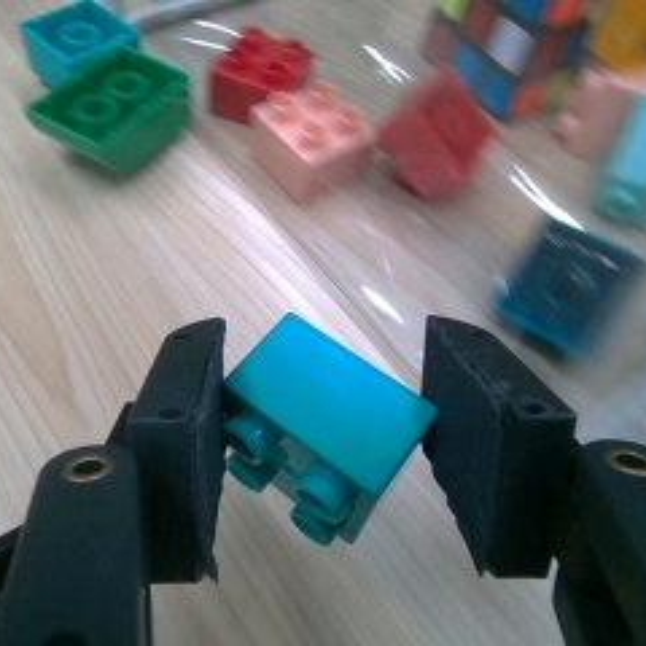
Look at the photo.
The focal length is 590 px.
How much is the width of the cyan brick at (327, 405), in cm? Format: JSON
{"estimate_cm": 2.9}

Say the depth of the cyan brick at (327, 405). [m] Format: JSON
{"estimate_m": 0.091}

